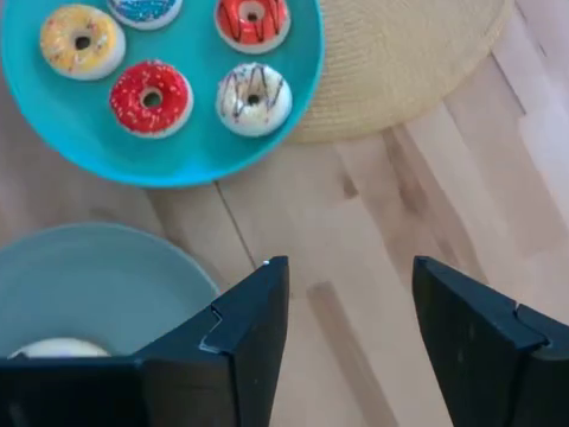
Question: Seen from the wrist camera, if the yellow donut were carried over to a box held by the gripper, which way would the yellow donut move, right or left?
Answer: Right

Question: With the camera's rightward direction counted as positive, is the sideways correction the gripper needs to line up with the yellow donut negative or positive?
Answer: Negative

